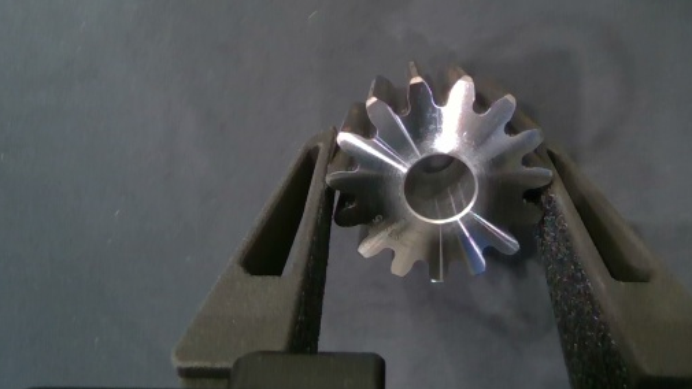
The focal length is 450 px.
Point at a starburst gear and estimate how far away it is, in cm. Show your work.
Location: (466, 185)
Edge pixels: (346, 131), (528, 222)
Apparent span = √((528 - 346)² + (222 - 131)²) = 203 px
Physical span ≈ 4.7 cm
Distance from the camera = focal length · physical span / apparent span = 450 · 4.7 / 203 = 10.4 cm
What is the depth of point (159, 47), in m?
0.167
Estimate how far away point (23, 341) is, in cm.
19.4
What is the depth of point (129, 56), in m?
0.169
